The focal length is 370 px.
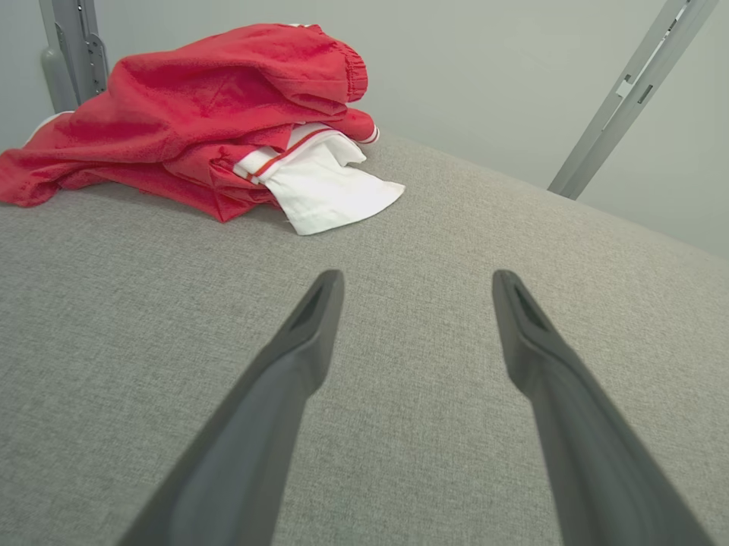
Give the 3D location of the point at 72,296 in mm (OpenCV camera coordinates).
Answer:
(-160, 13, 218)

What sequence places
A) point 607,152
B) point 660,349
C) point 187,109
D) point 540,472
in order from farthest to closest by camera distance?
point 607,152, point 660,349, point 187,109, point 540,472

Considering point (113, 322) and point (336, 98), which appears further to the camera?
point (336, 98)

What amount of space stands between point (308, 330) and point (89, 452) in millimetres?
158

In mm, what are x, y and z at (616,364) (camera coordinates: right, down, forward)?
(191, 70, 262)

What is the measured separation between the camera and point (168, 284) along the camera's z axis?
233 millimetres

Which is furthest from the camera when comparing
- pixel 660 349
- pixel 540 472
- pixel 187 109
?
pixel 660 349

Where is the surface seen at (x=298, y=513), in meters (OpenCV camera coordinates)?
(-0.030, 0.110, 0.175)

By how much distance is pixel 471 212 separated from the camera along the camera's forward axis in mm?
359

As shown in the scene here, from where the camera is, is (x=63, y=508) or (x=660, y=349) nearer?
(x=63, y=508)

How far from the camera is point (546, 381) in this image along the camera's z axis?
7.1 centimetres

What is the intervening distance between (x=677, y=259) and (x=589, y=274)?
0.199 meters

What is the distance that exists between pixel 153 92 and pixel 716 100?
2.883ft

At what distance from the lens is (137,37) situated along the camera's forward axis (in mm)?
739

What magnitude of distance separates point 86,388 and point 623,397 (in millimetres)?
320

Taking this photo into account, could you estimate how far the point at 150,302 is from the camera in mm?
223

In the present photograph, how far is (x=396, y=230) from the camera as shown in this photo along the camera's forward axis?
310 mm

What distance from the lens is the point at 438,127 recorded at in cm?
73.6

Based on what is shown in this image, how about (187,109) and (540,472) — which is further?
(187,109)

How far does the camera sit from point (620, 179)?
72.8 centimetres

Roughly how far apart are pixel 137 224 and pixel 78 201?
4.7 cm

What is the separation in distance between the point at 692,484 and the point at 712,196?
2.590ft

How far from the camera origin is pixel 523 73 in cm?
63.8
